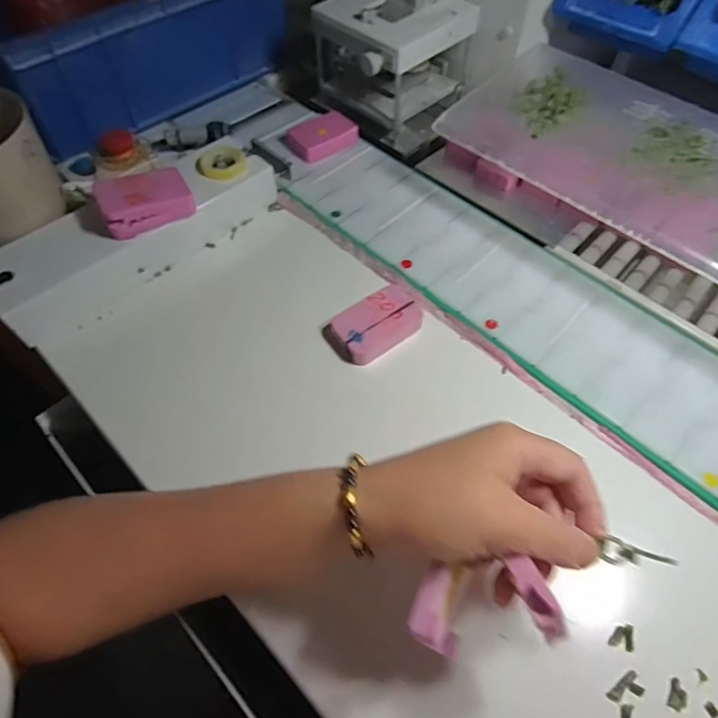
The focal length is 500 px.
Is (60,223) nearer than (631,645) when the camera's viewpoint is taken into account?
No

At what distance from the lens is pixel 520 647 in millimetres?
306

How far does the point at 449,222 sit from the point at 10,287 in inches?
14.93

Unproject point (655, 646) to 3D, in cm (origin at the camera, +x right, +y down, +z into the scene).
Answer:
(17.8, 17.0, 30.3)

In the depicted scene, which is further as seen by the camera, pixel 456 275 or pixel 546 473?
pixel 456 275

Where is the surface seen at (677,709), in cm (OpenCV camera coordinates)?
(18.0, 19.6, 28.8)

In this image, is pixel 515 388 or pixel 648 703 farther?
pixel 515 388

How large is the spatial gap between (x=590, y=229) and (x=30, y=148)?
1.635 feet

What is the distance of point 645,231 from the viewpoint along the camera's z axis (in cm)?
35.6

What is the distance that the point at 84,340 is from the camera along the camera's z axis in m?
0.428

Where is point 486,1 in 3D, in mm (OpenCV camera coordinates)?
(135, -378, 496)

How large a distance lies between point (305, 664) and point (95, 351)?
0.969 feet

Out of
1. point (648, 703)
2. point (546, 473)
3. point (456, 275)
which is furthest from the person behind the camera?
point (456, 275)

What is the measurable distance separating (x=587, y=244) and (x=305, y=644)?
41.4 cm

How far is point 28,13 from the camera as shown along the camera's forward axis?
512 millimetres

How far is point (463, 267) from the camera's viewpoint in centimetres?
45.1

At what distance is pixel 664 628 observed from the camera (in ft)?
1.014

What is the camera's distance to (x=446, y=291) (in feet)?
1.434

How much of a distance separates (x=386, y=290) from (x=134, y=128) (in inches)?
14.04

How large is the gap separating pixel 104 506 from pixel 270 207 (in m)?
0.330

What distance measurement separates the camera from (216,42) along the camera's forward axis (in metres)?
0.560

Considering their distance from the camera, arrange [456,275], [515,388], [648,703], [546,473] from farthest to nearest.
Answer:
[456,275] → [515,388] → [648,703] → [546,473]

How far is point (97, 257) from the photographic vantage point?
419 millimetres
